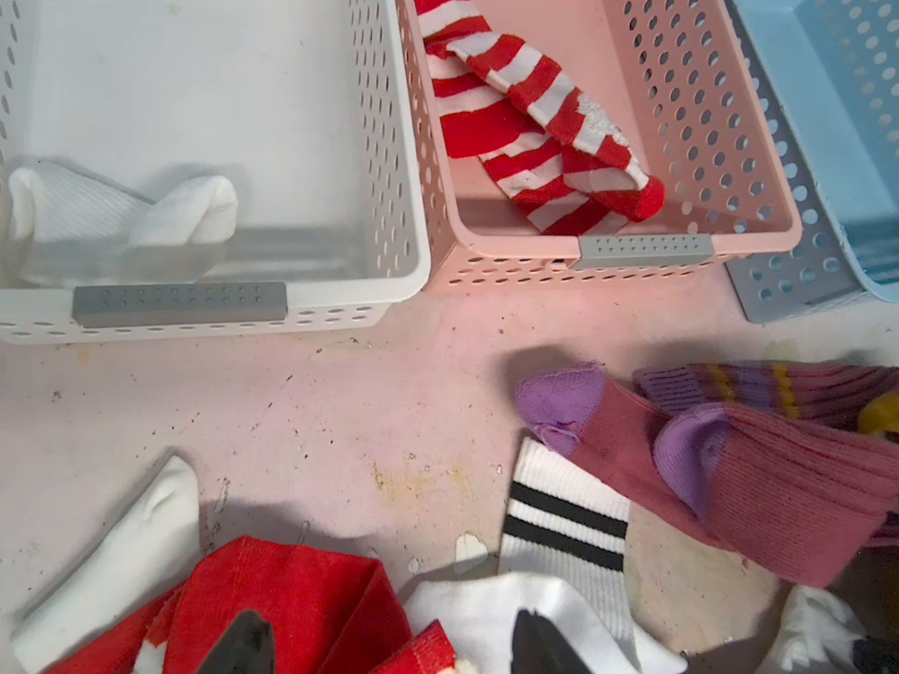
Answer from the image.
distance, fingertips to the white basket at (152, 309): 15.4 cm.
the white sock at (120, 218) forward distance from tips along the gripper's pointing direction: 20.9 cm.
left-right and up-down from the tool axis to the white sock at (120, 218): 14.6 cm left and 0.9 cm up.
